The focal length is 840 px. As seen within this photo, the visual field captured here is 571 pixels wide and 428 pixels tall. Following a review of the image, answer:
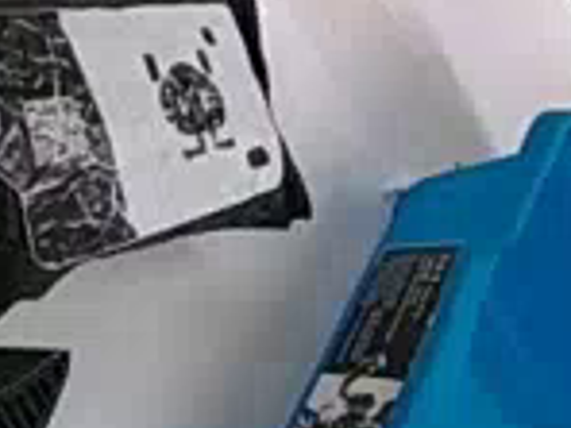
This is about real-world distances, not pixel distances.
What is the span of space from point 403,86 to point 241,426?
0.530 ft

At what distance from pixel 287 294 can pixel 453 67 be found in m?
0.16

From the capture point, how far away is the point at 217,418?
285mm

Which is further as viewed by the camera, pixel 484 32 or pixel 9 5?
pixel 484 32

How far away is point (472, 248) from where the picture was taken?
28.1cm

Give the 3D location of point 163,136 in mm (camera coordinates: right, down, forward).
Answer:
(-30, -19, 210)

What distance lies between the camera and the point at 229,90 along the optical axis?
0.23 metres

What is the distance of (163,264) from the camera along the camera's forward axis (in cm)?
26.6

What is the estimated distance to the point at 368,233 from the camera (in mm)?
343

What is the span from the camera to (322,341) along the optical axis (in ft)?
1.06

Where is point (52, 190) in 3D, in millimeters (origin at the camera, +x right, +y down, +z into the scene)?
(-48, -5, 180)

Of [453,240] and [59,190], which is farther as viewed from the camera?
[453,240]

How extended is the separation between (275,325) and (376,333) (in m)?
0.04

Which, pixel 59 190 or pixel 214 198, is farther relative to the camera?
pixel 214 198

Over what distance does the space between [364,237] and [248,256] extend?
0.215 feet

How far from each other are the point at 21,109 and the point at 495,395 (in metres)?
0.33

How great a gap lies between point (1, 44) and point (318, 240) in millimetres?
165

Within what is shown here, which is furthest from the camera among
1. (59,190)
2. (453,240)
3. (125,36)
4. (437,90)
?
(437,90)

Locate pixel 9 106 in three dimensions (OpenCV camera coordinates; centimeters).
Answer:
(-5.6, -2.3, 17.6)

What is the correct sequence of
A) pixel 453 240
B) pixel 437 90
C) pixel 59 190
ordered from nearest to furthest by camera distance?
pixel 59 190 < pixel 453 240 < pixel 437 90

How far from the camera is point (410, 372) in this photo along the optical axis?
25.9 cm

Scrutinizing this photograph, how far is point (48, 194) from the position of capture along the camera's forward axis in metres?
0.18

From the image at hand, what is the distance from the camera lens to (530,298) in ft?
1.33
